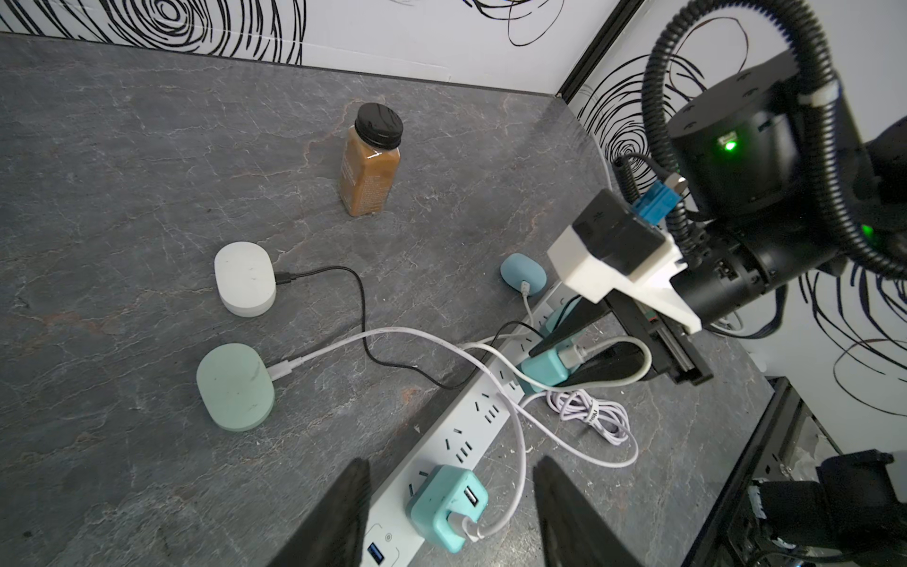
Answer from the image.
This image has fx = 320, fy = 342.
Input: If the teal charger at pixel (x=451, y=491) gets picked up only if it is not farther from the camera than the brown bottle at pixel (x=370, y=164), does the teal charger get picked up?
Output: yes
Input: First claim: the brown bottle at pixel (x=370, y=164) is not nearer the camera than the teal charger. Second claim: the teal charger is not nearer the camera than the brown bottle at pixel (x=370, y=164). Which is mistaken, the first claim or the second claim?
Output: the second claim
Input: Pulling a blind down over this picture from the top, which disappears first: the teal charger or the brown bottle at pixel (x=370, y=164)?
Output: the brown bottle
